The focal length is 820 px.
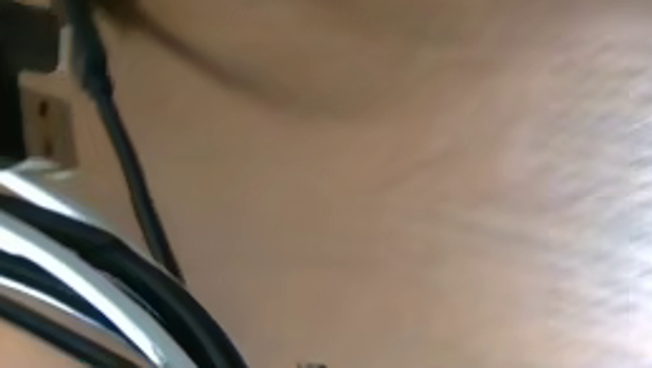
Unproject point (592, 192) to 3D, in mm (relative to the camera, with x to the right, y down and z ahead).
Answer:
(44, 1, 142)

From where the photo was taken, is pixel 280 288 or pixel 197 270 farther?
pixel 197 270

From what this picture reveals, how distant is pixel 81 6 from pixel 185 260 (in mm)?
76

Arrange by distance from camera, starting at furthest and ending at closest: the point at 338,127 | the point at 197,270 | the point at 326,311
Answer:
1. the point at 197,270
2. the point at 326,311
3. the point at 338,127

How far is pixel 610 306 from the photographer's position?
0.150 m

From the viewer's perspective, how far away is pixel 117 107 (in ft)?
0.720

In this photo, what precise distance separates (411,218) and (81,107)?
10.1 cm

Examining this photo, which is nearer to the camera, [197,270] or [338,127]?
[338,127]

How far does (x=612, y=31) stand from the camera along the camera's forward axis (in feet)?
0.421

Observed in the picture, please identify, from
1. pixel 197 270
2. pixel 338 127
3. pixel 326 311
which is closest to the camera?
pixel 338 127

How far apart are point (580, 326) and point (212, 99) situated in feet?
0.309

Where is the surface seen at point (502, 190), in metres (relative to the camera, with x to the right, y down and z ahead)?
(0.031, 0.001, 0.153)

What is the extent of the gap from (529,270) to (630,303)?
0.018 m

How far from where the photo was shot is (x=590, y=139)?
5.45 inches

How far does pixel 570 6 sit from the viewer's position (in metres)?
0.131

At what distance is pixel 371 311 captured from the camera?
0.622 feet

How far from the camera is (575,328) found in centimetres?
15.6

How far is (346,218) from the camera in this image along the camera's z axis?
0.181m

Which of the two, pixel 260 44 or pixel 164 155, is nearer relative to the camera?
pixel 260 44

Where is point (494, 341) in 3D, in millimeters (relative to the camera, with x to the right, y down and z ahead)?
(33, 31, 170)

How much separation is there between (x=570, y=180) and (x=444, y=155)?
24 mm

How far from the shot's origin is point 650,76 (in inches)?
5.04

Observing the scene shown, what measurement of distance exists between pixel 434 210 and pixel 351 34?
0.038m
